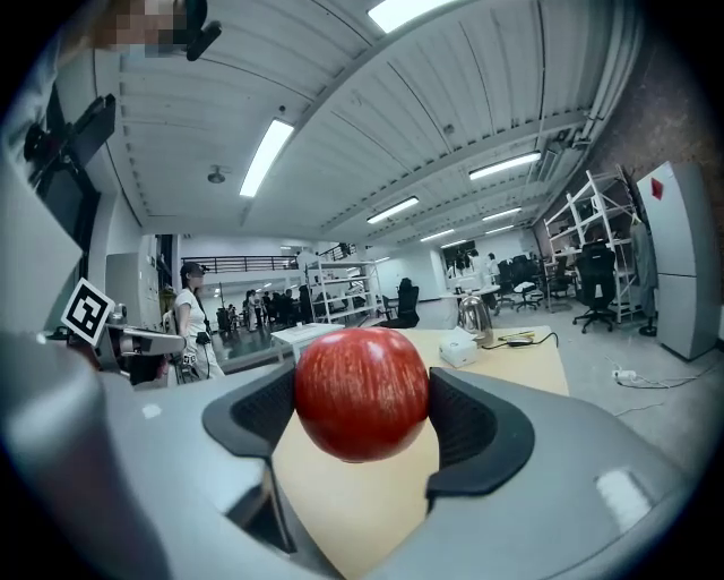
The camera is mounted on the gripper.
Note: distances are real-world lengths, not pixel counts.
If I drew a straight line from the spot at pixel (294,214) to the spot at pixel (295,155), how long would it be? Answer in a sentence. As the crow flies, the spot at pixel (294,214) to the spot at pixel (295,155) is 1.57 m.
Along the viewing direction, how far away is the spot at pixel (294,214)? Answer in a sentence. Along the camera's viewing axis, the spot at pixel (294,214) is 3.21 m out.
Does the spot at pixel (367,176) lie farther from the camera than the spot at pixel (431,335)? Yes.
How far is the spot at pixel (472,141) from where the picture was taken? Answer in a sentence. Along the camera's viewing axis, the spot at pixel (472,141) is 1.74 m out.
